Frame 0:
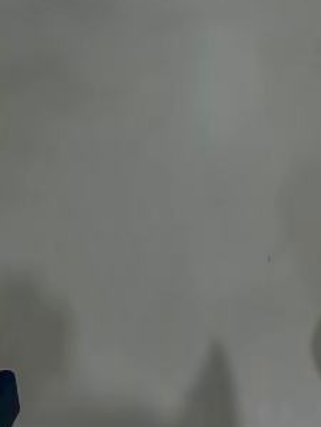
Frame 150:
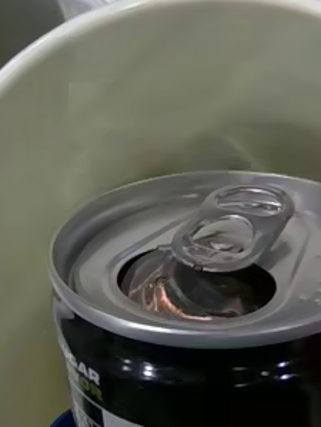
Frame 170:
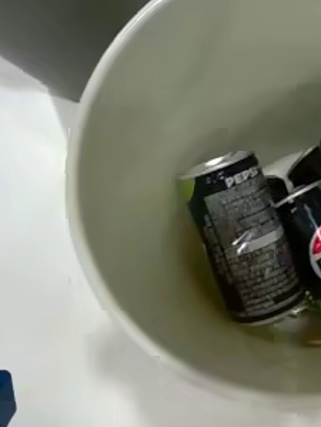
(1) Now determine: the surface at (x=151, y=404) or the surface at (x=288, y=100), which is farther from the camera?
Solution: The surface at (x=151, y=404).
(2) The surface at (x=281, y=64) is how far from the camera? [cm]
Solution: Around 33.6 cm.
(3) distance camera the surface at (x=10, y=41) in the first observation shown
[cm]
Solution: Around 39.6 cm.
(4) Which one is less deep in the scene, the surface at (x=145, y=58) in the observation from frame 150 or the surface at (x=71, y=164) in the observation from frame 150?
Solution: The surface at (x=145, y=58) in the observation from frame 150.
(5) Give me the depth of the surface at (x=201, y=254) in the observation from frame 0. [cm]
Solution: Around 34.1 cm.
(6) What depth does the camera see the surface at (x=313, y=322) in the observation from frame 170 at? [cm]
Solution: Around 39.2 cm.
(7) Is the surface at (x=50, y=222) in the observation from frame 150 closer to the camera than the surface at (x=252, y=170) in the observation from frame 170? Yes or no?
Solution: Yes.
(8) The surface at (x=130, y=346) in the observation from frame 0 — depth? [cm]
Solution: Around 32.0 cm.
